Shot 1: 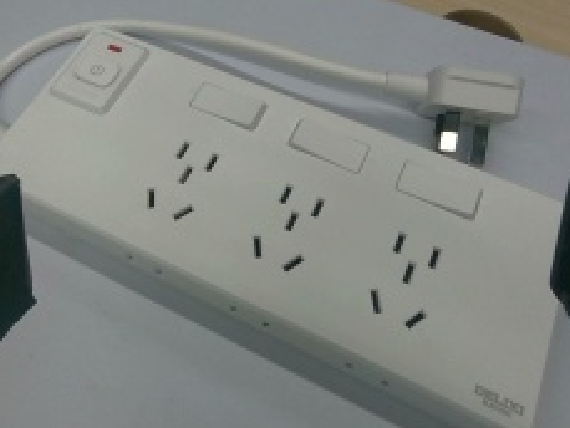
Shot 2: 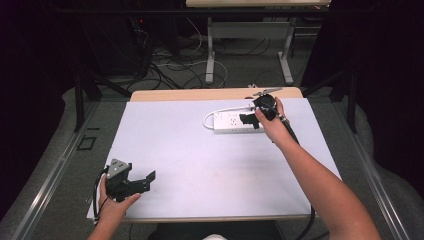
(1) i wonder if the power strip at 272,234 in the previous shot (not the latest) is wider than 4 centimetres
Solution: Yes
